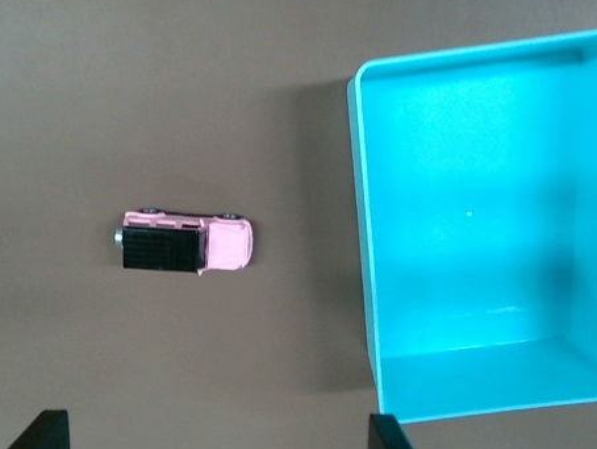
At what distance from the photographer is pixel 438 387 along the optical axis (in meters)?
0.49

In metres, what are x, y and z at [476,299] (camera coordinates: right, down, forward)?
(0.183, 0.078, 0.540)

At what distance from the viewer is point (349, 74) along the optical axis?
1.538 ft

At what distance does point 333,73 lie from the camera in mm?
467

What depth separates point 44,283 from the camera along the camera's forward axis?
1.643 feet

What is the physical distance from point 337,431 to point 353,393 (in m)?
0.05

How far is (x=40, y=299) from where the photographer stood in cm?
50.5

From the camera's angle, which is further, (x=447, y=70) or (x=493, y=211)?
(x=493, y=211)

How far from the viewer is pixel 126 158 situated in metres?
0.47

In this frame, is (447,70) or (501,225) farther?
(501,225)

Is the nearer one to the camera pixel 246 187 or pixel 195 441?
pixel 246 187

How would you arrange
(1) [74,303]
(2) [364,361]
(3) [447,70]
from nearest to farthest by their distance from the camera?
1. (3) [447,70]
2. (1) [74,303]
3. (2) [364,361]

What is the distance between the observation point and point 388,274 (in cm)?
52.7

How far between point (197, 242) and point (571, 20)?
0.38 meters

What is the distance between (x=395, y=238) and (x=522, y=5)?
0.769 ft

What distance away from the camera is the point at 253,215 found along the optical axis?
19.62 inches

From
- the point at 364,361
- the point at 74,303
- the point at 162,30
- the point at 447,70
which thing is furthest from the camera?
the point at 364,361

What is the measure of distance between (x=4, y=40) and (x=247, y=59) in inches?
8.63

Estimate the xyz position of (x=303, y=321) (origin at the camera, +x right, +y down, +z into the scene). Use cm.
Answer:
(0.4, 10.2, 53.2)

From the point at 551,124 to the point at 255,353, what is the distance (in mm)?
366

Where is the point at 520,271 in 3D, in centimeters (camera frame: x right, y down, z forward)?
(22.5, 4.9, 53.5)

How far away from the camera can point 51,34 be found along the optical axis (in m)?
0.44

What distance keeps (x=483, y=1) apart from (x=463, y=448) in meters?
0.47
